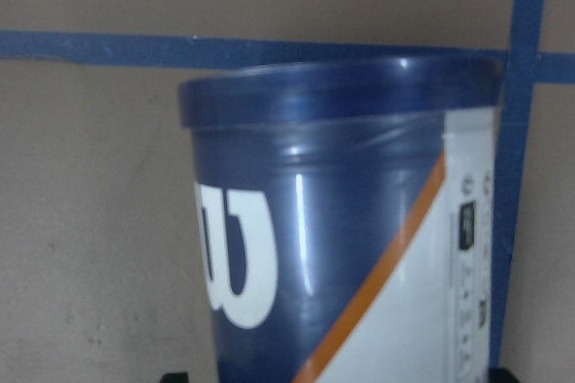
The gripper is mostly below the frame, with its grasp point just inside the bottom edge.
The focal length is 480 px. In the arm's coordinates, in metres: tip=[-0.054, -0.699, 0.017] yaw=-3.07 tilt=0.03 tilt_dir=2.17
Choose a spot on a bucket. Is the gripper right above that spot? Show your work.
Bucket: at (324, 269)
Where the gripper would land: (328, 360)
Error right in the image ≈ -0.005 m
Error up in the image ≈ 0.055 m
Image right, in the arm's axes = (cos(yaw), sin(yaw)) = (cos(-3.07), sin(-3.07)) = (-0.997, -0.072)
Image up, in the arm's axes = (-sin(yaw), cos(yaw)) = (0.072, -0.997)
Move = error right × image right + error up × image up = -0.005 × (-0.997, -0.072) + 0.055 × (0.072, -0.997) = (0.009, -0.054) m
Target = tip + move = (-0.054, -0.699) + (0.009, -0.054) = (-0.045, -0.753) m
Distance to move = √(0.009² + (-0.054)²) = 0.055 m
Lined up (within 0.02 m)? 0.055 ≥ 0.02, so no
